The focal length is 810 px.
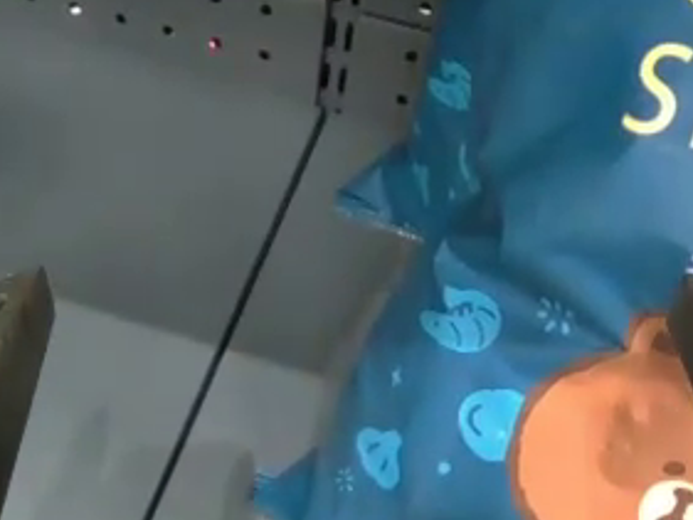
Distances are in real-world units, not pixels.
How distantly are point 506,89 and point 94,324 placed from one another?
187 millimetres

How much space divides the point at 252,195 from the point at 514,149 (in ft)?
0.607

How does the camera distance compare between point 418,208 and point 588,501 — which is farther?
point 418,208

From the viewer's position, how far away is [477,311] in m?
0.212

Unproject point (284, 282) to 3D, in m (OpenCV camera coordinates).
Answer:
(-0.026, 0.010, 0.338)

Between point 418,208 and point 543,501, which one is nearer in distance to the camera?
point 543,501

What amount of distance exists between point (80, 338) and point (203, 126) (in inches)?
5.23

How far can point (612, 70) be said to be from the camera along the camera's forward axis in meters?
0.181

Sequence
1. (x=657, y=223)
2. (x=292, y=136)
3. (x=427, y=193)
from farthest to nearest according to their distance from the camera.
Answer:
(x=292, y=136)
(x=427, y=193)
(x=657, y=223)

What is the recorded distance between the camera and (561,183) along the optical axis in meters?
0.189

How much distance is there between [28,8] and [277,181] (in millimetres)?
170

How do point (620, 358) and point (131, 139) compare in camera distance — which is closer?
point (620, 358)

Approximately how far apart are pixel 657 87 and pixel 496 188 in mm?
47

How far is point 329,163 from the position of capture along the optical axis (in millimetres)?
387

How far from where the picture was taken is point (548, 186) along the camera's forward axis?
0.630 feet

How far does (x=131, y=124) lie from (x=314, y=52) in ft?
0.307

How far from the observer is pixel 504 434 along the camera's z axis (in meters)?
0.209

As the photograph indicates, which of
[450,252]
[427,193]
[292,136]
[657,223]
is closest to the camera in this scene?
[657,223]

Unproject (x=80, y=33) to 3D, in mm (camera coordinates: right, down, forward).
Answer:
(-139, -117, 421)

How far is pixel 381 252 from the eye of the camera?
0.354 meters

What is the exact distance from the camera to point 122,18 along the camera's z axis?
0.408 metres

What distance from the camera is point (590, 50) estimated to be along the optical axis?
7.31 inches

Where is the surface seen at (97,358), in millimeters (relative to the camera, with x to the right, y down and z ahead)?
(-96, 38, 302)
